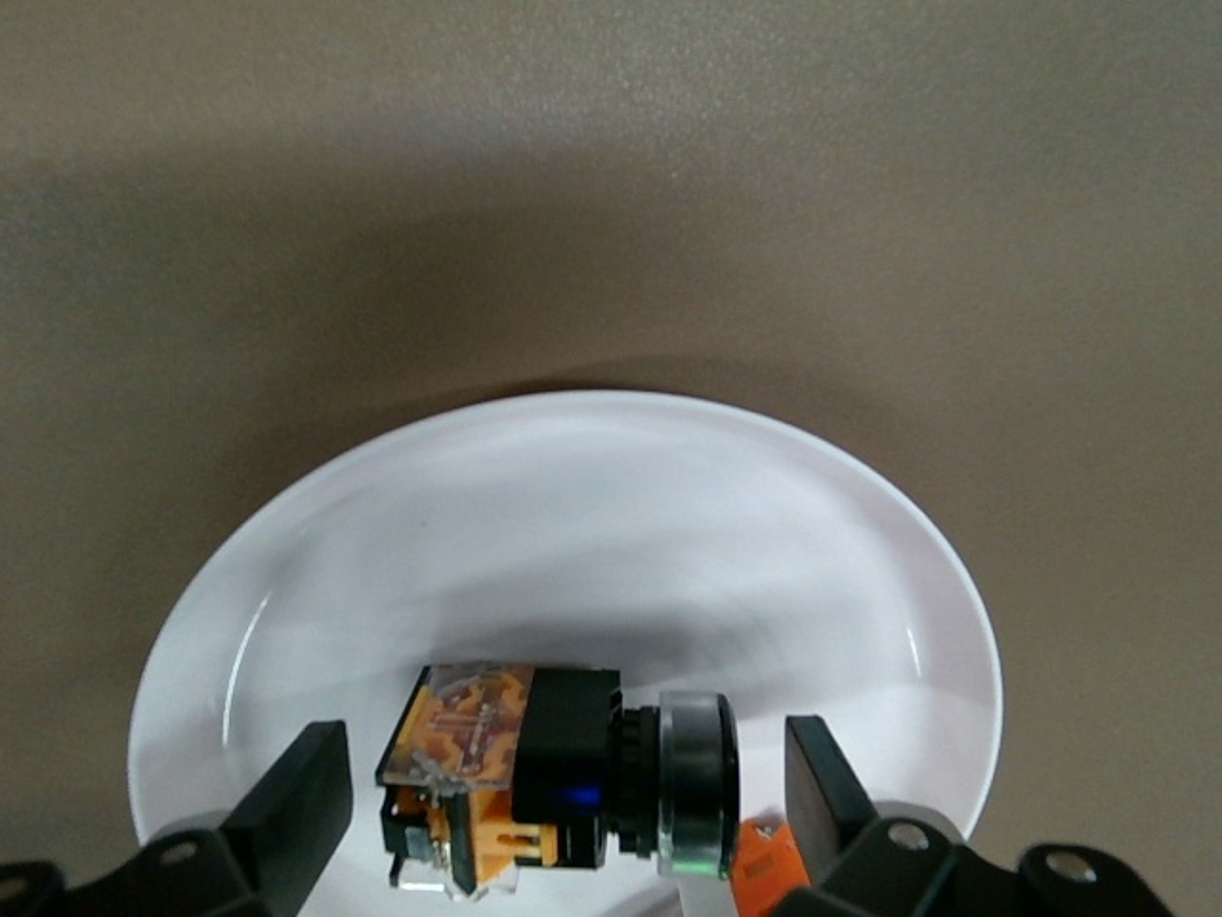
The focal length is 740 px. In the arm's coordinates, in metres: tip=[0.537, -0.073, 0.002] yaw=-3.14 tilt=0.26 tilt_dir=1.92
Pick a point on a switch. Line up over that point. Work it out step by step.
Switch: pixel (547, 768)
Going straight down, the gripper lands at: (566, 730)
Offset right in the picture ≈ -0.004 m
Offset up in the picture ≈ 0.011 m, after correcting for the viewing angle (in raw pixels, the point is below the landing spot)
Picture right, in the arm's axes = (cos(yaw), sin(yaw)) = (cos(-3.14), sin(-3.14)) = (-1.000, -0.002)
Picture up, in the arm's axes = (-sin(yaw), cos(yaw)) = (0.002, -1.000)
Move = offset right · picture right + offset up · picture up = -0.004 · (-1.000, -0.002) + 0.011 · (0.002, -1.000) = (0.004, -0.011) m
Target = tip + move = (0.537, -0.073) + (0.004, -0.011) = (0.541, -0.084) m
Distance to move = √(0.004² + (-0.011)²) = 0.012 m
Lined up to begin with (within 0.02 m)? 0.012 < 0.02, so yes
